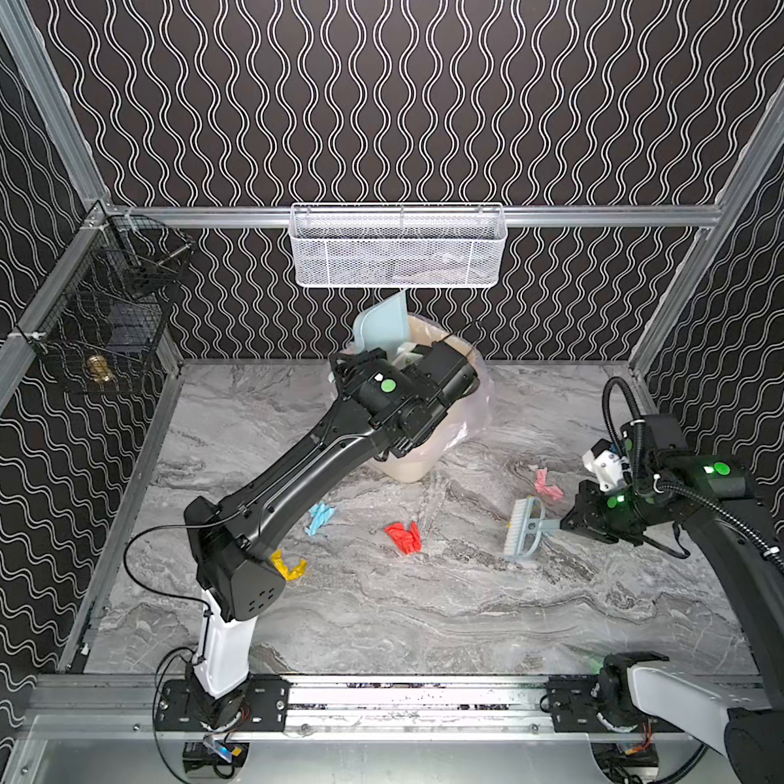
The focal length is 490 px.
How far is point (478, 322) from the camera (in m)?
1.181
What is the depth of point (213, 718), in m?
0.659
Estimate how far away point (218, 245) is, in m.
1.028
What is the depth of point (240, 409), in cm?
113.2
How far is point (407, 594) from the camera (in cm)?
87.0
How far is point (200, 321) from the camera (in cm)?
118.1
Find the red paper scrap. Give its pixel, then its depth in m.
(408, 539), 0.911 m
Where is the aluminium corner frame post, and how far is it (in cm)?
(33, 54), 73.3 cm
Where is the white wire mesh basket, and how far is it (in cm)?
(421, 245), 103.9 cm
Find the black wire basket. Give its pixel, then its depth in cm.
(102, 321), 94.1 cm
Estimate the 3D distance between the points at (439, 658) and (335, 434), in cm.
51.5
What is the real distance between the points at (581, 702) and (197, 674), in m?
0.573
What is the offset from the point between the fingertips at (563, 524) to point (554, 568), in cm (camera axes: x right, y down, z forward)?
3.9, 11.3, 14.8
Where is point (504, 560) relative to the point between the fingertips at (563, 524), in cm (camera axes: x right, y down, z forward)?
-5.2, 10.1, 15.6
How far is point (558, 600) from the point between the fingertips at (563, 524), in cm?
20.1
